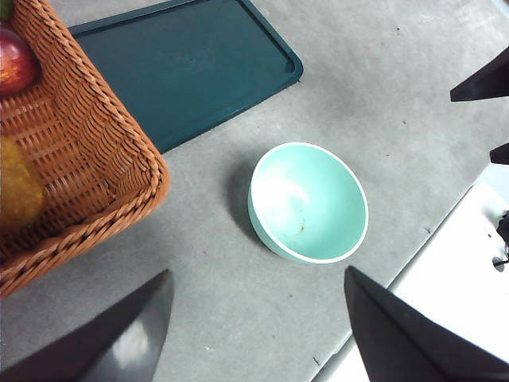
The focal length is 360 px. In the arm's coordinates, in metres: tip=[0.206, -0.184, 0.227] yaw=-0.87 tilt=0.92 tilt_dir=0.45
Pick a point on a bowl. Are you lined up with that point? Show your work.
Bowl: pixel (309, 203)
Where the gripper would land if it went straight down: (183, 350)
Gap right in the picture: about 0.123 m
Gap up in the picture: about 0.152 m
Picture right, in the arm's axes = (cos(yaw), sin(yaw)) = (cos(-0.87), sin(-0.87)) = (0.645, -0.764)
Picture up, in the arm's axes = (-sin(yaw), cos(yaw)) = (0.764, 0.645)
Move = gap right * picture right + gap up * picture up = 0.123 * (0.645, -0.764) + 0.152 * (0.764, 0.645) = (0.195, 0.004) m
New position = tip + move = (0.206, -0.184) + (0.195, 0.004) = (0.401, -0.180) m
Distance to move = sqrt(0.195^2 + 0.004^2) = 0.195 m
Lined up (within 0.02 m)? 0.195 >= 0.02, so no
